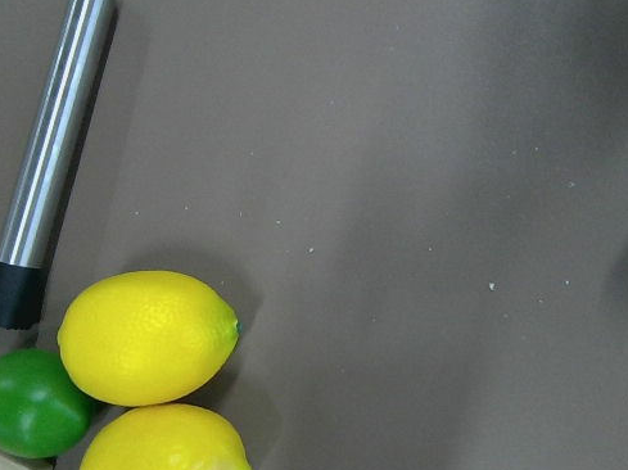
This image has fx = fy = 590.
> What distance separates point (452, 271) from the camera? Give it in metres.
About 0.306 m from the camera.
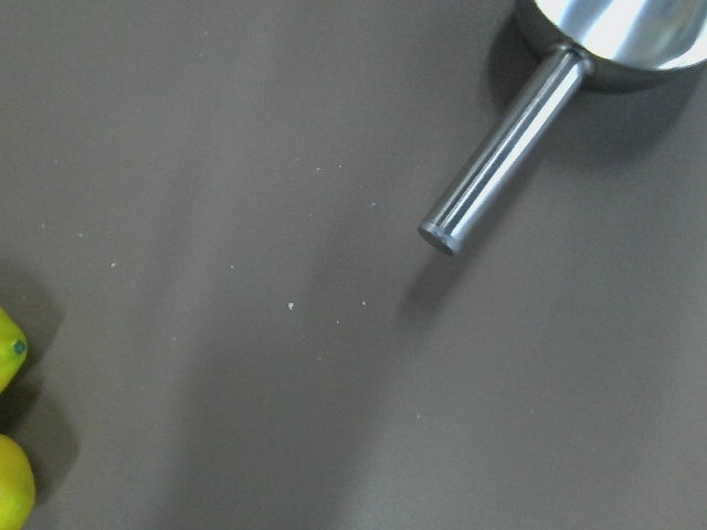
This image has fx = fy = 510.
> What distance separates point (254, 326) from the camera? Give it in metres.
About 0.260 m from the camera.
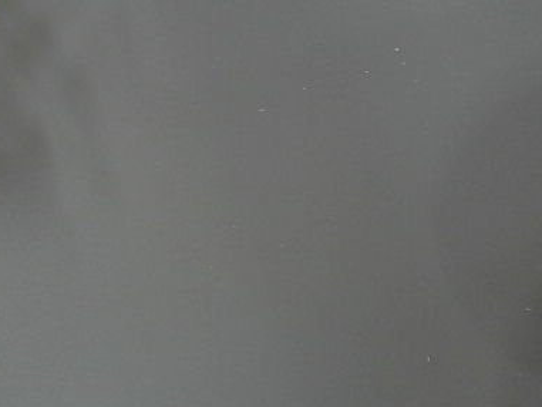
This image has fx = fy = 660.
> What distance separates point (189, 337) from the camera? Give it in metres.
About 0.438 m from the camera.
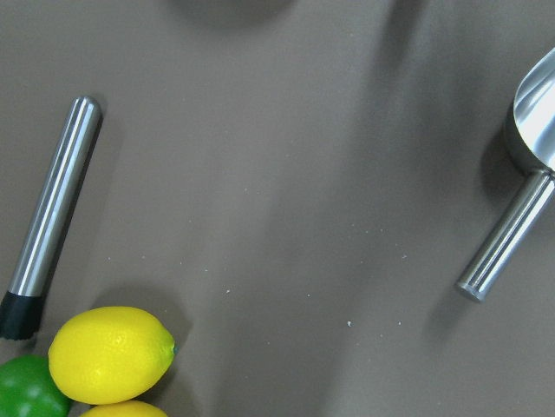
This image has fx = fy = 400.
> What distance separates point (455, 106) from the camera? Give it in metres.
About 0.313 m from the camera.
